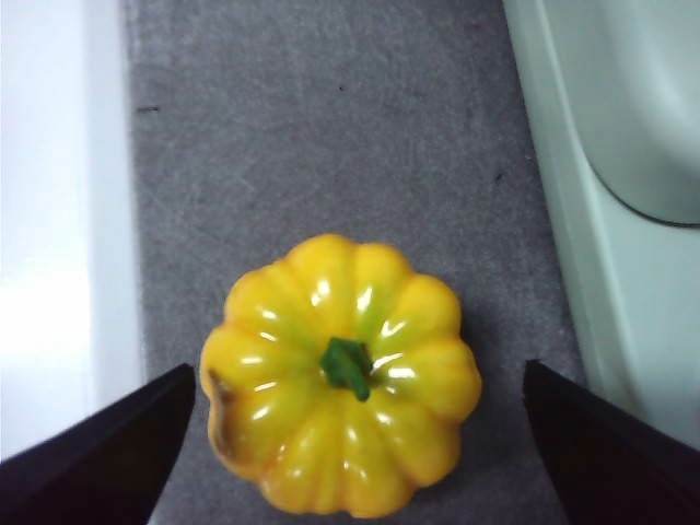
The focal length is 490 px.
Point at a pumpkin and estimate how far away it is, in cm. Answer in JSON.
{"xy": [341, 432], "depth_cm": 11.3}
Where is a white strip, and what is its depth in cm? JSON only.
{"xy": [55, 275], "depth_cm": 18.5}
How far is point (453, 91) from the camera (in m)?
0.205
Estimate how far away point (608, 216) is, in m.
0.135
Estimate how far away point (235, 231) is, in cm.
19.0
